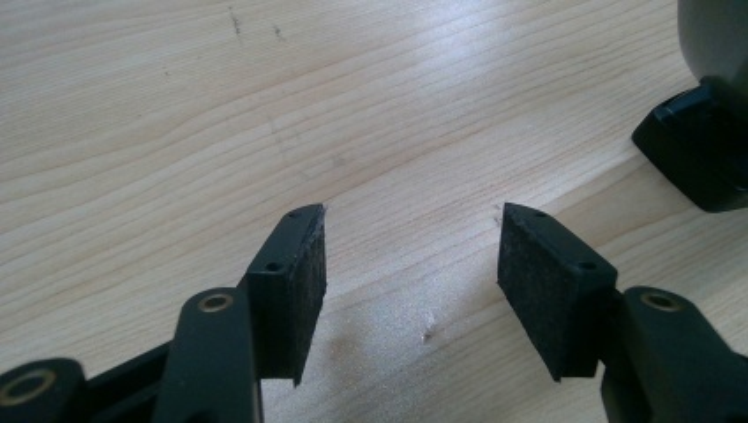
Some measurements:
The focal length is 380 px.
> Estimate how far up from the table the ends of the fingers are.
I'd estimate 3.0 centimeters.
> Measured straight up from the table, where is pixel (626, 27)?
It's 0.0 centimeters up.
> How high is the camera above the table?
It's 13.2 centimeters up.
